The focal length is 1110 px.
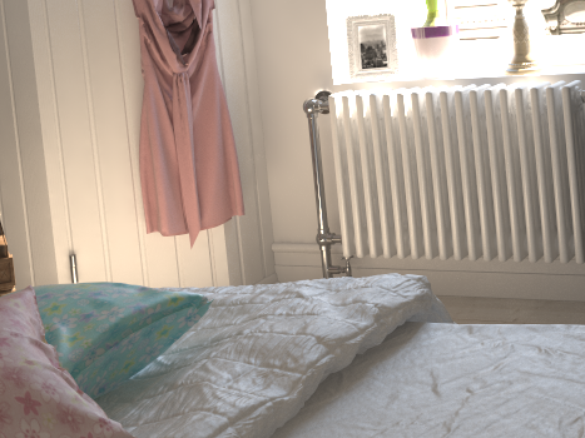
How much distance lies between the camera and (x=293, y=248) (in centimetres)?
384

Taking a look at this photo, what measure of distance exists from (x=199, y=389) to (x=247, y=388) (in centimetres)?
6

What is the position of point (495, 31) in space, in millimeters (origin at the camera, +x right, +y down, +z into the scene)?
(666, -610, 3572)

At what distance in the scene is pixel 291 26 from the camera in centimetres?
366

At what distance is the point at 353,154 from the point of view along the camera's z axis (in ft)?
11.4

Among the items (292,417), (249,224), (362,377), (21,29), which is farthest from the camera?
(249,224)

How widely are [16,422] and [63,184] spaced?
7.27 ft

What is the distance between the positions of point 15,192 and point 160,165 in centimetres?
46

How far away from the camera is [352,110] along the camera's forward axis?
136 inches

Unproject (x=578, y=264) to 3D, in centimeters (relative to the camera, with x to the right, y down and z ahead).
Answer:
(86, 14, 335)

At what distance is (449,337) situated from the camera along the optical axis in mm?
1759

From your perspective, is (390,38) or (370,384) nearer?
(370,384)

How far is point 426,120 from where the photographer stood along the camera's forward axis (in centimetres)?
337

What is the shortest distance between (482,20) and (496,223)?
73 centimetres

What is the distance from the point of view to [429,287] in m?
1.90

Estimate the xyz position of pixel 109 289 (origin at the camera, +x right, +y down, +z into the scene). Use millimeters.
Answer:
(-264, 98, 1697)

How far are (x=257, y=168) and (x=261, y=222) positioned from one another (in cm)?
18

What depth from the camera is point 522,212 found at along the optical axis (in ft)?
10.8

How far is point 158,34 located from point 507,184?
1149mm

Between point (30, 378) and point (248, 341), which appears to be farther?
point (248, 341)

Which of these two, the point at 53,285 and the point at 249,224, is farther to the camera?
the point at 249,224

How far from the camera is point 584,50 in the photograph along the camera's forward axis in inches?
135

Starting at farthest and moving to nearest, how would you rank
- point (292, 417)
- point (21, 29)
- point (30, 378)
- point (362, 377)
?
point (21, 29) > point (362, 377) > point (292, 417) > point (30, 378)
